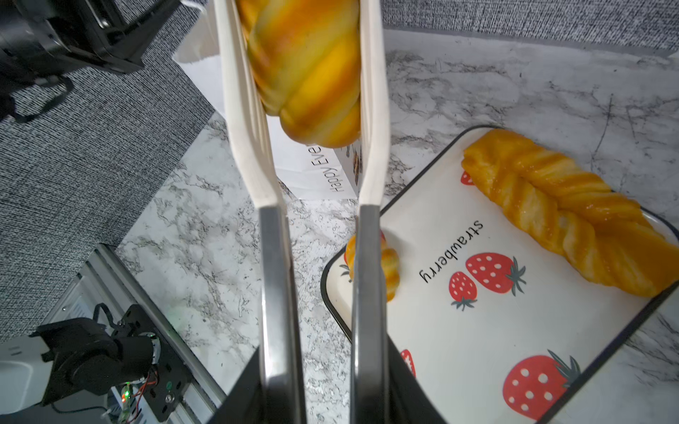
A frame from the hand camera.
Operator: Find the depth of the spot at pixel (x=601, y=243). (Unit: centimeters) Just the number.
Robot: 25.1
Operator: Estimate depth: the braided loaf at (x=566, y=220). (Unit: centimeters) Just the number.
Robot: 26.9
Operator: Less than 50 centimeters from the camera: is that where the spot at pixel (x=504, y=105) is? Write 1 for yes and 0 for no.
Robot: 1
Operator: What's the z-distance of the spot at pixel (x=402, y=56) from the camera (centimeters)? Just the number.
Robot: 48.2
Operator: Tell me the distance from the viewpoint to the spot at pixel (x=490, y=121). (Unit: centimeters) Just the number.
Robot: 37.7
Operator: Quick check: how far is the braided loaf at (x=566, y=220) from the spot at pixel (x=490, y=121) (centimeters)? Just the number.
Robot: 17.7
